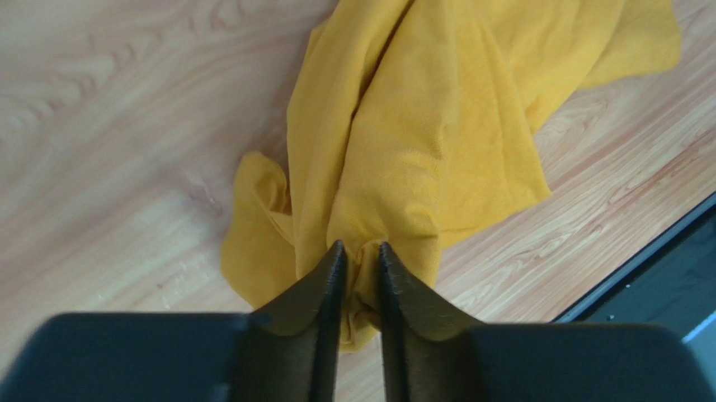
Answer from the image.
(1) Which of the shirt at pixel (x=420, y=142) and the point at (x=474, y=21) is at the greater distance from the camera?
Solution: the point at (x=474, y=21)
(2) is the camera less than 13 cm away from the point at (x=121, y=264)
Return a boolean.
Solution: false
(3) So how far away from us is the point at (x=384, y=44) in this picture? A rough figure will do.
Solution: 19 cm
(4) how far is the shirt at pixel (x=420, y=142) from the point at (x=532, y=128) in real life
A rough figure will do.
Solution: 16 cm
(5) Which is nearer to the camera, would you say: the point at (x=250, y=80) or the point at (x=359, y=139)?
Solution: the point at (x=359, y=139)
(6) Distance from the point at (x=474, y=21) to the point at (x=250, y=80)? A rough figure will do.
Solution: 15 cm
